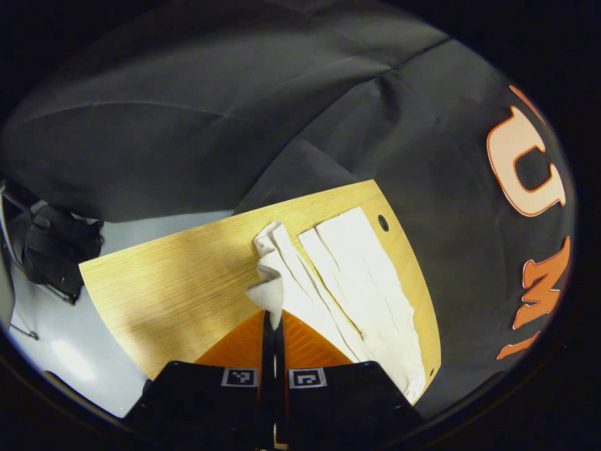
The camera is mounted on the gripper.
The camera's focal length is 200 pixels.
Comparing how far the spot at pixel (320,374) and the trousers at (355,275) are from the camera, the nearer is the spot at pixel (320,374).
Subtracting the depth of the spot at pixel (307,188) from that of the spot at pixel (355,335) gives -0.443 m.
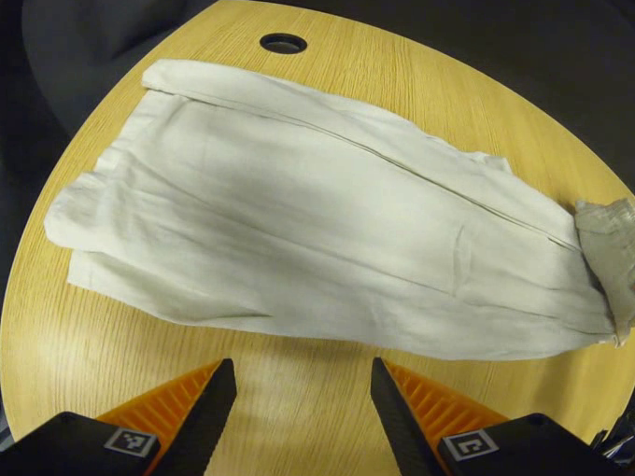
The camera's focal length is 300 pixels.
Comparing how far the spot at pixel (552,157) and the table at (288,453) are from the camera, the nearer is the table at (288,453).
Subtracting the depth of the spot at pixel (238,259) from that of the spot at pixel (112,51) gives 0.107 m.
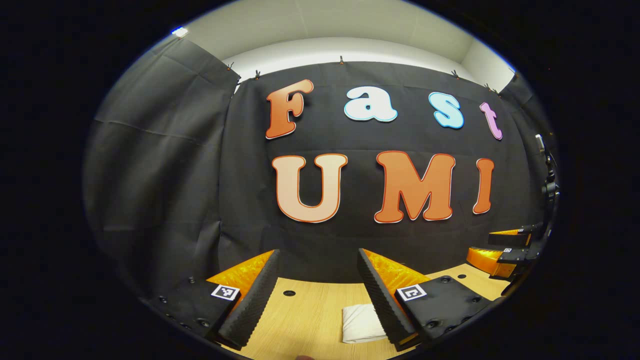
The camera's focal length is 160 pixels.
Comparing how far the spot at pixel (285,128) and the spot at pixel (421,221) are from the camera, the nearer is the spot at pixel (421,221).
